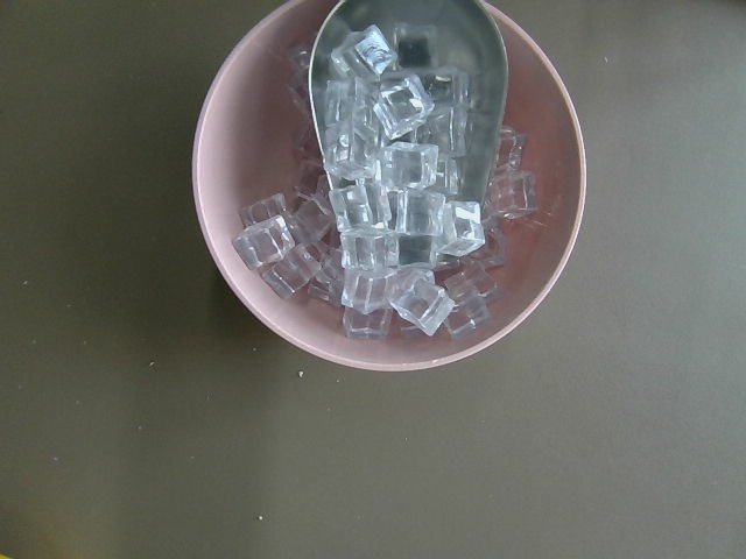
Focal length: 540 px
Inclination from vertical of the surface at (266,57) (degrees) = 10
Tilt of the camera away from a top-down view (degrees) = 3
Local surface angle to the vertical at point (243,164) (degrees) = 19
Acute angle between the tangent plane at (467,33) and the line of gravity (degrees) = 33
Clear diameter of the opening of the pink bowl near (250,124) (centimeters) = 19
